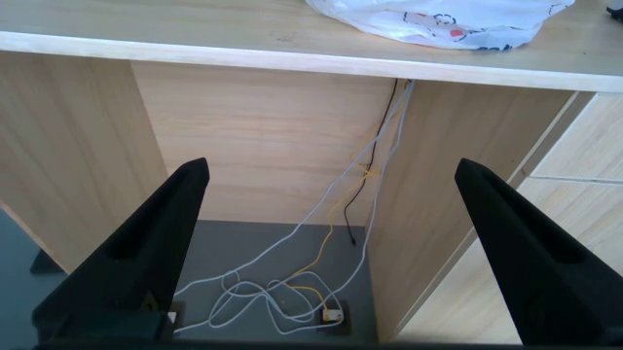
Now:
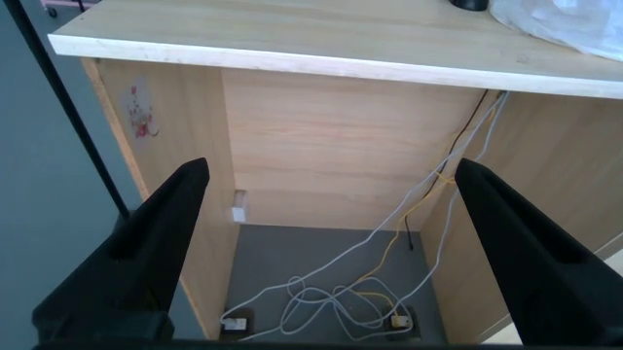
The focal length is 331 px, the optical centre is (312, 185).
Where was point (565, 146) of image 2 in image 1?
[447, 133]
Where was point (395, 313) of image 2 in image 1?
[324, 307]
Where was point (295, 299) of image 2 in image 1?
[227, 293]
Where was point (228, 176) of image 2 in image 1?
[153, 169]
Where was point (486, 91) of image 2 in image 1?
[396, 81]
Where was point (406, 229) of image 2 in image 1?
[346, 224]
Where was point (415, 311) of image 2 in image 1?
[348, 305]
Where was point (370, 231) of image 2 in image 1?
[314, 226]
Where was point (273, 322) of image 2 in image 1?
[202, 316]
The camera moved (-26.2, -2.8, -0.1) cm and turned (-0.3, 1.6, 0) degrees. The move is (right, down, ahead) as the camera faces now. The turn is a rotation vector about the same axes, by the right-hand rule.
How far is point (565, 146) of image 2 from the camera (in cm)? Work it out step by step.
In image 1: (447, 133)
Lens distortion: small
Without the rotation = (447, 133) rotated by (0.3, -1.6, 0) degrees = (436, 132)
Parallax in x = 436 − 565 = -129 px
Pixels from centre = 436 − 312 = 124 px
Depth = (focal length × move right − pixels from centre × move ahead) ÷ parallax = (331 × (-26.2) − 124 × (-0.1)) ÷ (-129) = (-8672.2 − (-12.4)) ÷ (-129) = -8659.8 ÷ (-129) = 67.1 cm
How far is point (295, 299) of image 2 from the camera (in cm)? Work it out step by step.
In image 1: (227, 293)
Lens distortion: small
Without the rotation = (227, 293) rotated by (0.3, -1.6, 0) degrees = (217, 292)
Parallax in x = 217 − 295 = -78 px
Pixels from centre = 217 − 312 = -95 px
Depth = (focal length × move right − pixels from centre × move ahead) ÷ parallax = (331 × (-26.2) − (-95) × (-0.1)) ÷ (-78) = (-8672.2 − 9.5) ÷ (-78) = -8681.7 ÷ (-78) = 111.3 cm
